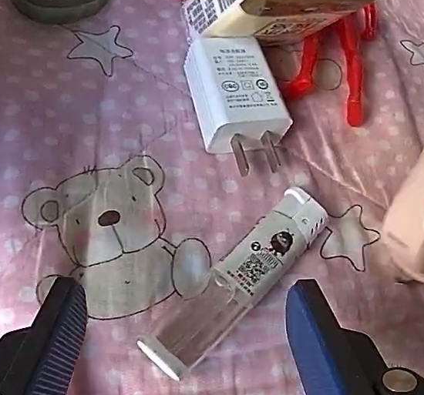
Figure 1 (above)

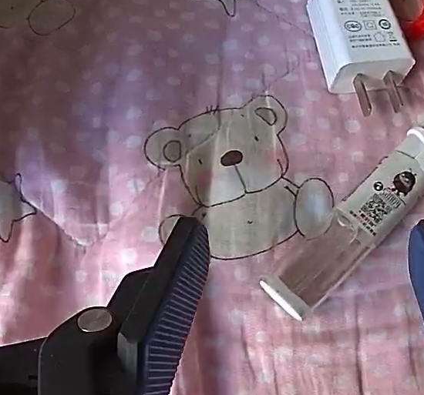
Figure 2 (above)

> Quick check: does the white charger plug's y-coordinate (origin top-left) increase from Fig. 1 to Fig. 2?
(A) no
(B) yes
A
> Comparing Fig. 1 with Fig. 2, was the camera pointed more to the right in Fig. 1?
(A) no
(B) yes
B
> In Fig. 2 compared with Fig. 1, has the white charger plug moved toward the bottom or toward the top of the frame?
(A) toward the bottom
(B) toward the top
B
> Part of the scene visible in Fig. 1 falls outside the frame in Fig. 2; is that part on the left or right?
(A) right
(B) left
A
